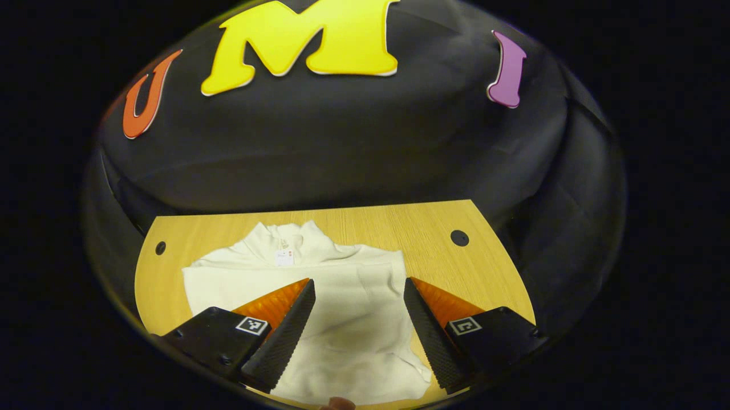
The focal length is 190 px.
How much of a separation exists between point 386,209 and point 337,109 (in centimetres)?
31.2

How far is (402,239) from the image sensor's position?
0.437 metres

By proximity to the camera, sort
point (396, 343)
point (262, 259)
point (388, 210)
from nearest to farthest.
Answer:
point (396, 343), point (262, 259), point (388, 210)

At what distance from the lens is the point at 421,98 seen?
0.279 m

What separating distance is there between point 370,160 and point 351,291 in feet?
1.003

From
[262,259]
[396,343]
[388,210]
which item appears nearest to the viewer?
[396,343]

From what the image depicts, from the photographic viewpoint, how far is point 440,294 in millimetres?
112

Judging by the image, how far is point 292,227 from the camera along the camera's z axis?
0.402 meters

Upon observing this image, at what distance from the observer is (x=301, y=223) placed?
421mm

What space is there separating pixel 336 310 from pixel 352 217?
0.859ft

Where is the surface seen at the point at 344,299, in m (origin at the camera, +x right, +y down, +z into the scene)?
(-0.036, 0.184, 0.292)

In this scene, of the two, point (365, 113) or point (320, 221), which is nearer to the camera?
point (365, 113)

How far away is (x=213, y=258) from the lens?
1.077ft

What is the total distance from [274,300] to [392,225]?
1.267 ft

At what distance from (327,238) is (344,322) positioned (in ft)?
0.683

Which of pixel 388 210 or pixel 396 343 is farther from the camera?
pixel 388 210

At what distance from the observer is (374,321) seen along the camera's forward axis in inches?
10.42

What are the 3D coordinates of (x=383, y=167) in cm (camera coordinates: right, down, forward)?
(4.4, -10.9, 39.8)

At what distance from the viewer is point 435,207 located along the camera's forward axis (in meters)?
0.519

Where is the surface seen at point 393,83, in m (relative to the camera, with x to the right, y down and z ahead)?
(0.054, -0.259, 0.254)

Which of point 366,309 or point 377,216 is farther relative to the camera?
point 377,216

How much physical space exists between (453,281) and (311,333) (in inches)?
12.63

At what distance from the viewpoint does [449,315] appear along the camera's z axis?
84mm
